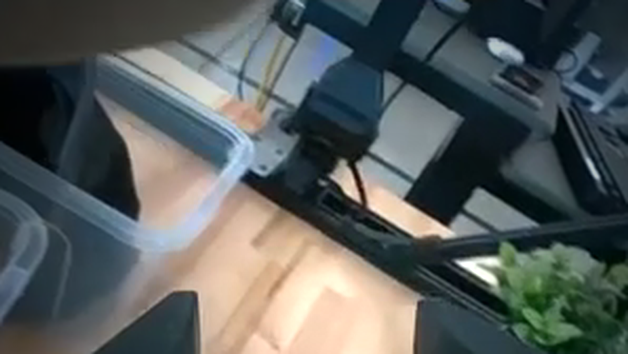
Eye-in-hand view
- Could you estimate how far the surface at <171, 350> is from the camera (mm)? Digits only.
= 81
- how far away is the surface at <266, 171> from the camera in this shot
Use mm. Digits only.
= 822
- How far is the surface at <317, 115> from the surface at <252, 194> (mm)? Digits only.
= 124
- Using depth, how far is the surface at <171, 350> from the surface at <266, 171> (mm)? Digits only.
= 742
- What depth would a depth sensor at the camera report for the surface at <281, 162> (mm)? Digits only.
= 833
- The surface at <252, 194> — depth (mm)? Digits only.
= 825
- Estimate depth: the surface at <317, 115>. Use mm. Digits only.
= 817
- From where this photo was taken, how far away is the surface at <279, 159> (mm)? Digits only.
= 835
